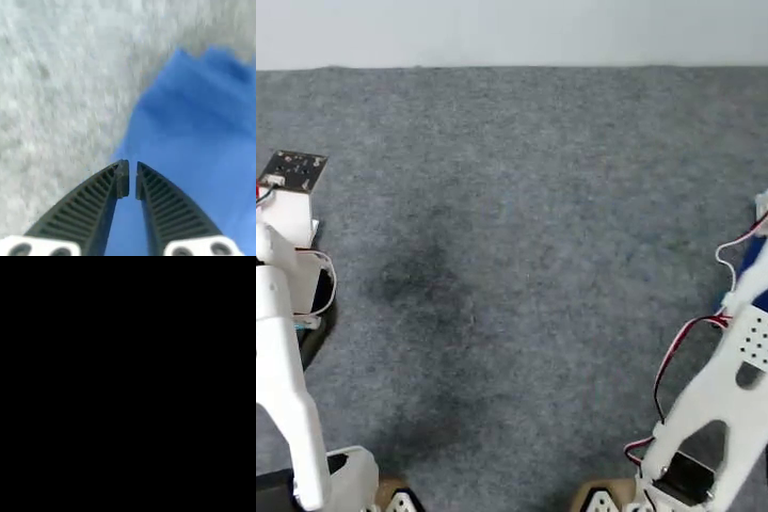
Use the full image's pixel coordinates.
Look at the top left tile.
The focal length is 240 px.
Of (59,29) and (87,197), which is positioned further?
(59,29)

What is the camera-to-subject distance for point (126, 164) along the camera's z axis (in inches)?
5.09

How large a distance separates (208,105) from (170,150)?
0.04 m

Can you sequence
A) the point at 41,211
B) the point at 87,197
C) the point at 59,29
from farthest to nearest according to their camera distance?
the point at 41,211, the point at 59,29, the point at 87,197

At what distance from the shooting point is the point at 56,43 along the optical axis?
0.15 meters

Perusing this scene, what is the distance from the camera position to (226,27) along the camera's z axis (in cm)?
14.6

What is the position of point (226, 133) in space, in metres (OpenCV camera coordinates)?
(0.064, 0.004, 0.152)

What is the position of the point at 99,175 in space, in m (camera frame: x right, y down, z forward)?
(-0.014, 0.023, 0.117)

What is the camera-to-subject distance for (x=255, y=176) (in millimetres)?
153

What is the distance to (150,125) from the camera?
0.507ft

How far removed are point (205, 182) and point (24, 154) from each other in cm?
11.9

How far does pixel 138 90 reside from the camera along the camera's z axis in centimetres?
15.4

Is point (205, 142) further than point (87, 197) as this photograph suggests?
Yes

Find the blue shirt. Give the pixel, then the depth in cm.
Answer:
(220, 150), 15.3 cm

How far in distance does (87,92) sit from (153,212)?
89 millimetres

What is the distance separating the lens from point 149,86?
153mm

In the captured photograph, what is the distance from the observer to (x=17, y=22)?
14.4cm

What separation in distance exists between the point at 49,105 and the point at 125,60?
0.180 feet

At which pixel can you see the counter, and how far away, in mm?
[40,90], 152 mm
